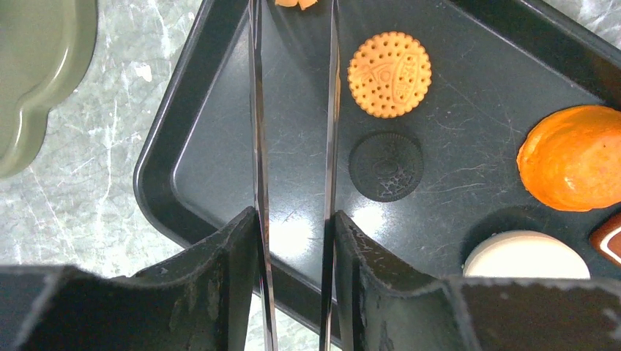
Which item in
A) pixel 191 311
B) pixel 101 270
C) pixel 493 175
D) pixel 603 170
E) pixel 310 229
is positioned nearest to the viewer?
pixel 191 311

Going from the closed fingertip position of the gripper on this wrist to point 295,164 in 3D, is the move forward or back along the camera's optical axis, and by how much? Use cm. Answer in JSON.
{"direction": "forward", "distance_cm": 7.3}

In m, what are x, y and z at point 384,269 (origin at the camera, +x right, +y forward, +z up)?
(0.019, 0.080, -0.023)

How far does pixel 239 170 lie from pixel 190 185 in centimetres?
4.3

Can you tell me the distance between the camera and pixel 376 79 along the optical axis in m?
0.185

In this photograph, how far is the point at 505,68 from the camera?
181 mm

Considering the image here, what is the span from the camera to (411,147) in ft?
0.629

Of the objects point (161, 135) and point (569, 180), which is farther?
point (161, 135)

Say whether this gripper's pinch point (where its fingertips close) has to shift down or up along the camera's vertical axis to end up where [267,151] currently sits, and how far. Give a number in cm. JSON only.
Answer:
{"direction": "up", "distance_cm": 3.6}

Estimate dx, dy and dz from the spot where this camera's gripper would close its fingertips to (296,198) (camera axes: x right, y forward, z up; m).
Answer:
(-0.003, 0.080, 0.002)

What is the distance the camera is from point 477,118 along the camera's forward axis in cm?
19.1

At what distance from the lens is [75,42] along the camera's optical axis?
0.692 ft

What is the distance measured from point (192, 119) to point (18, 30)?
0.451 feet

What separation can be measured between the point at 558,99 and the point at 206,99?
220mm

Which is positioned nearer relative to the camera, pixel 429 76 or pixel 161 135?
pixel 429 76

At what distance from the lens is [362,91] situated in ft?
0.619

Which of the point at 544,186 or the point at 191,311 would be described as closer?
the point at 191,311

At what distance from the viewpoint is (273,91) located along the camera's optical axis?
21.0cm

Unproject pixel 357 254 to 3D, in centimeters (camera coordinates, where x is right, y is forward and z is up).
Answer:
(1.4, 9.1, -2.2)

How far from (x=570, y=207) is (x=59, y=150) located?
367 mm

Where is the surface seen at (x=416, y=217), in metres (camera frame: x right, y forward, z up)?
(0.073, 0.217, -0.028)

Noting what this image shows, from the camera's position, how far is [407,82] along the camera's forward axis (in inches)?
7.19

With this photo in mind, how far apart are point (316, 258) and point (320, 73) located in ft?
0.440

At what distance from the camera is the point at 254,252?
0.413 feet

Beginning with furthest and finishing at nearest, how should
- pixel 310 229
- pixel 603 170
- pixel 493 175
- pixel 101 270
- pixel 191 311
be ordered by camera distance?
pixel 101 270 → pixel 310 229 → pixel 493 175 → pixel 603 170 → pixel 191 311

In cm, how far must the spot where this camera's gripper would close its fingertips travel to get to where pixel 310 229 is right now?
8.8

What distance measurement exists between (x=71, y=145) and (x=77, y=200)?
49mm
